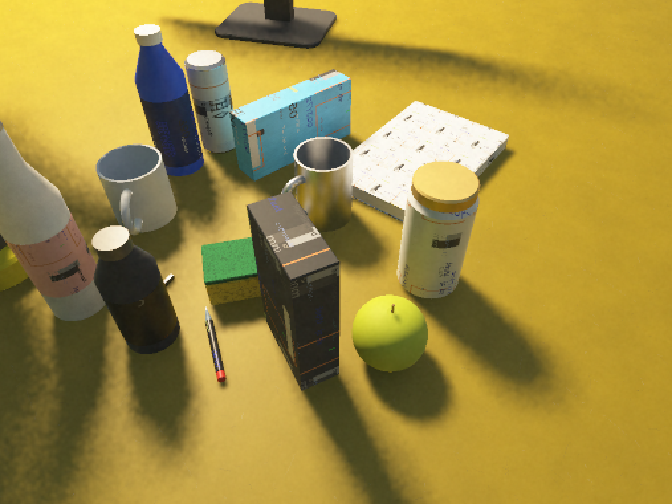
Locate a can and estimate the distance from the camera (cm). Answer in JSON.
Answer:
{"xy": [211, 100], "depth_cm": 68.1}

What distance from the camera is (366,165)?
693 millimetres

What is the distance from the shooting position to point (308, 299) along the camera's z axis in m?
0.390

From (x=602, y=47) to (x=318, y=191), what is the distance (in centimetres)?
74.6

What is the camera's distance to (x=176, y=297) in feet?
1.841

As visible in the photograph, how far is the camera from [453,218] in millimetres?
469

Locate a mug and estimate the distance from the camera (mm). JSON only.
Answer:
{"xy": [137, 192], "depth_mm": 590}

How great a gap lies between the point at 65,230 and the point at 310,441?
0.975 feet

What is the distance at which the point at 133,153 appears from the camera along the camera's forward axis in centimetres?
63.2

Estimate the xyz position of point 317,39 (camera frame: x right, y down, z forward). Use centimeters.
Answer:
(-3.6, -41.4, 99.1)

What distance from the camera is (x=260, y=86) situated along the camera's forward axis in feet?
2.896

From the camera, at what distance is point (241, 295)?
55.1cm

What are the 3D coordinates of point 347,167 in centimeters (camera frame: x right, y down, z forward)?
(1.3, -9.6, 58.0)

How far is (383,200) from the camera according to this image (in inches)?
25.47
